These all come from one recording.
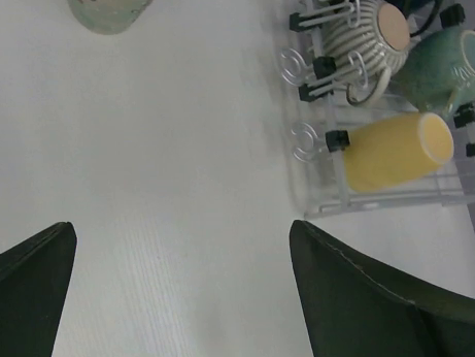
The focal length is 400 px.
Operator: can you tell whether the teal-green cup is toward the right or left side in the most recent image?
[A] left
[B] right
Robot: B
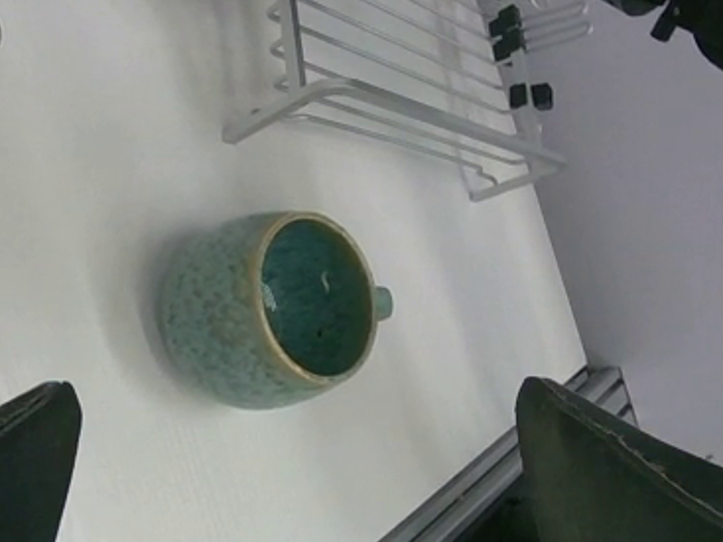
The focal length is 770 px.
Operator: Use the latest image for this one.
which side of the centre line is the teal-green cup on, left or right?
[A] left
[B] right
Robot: A
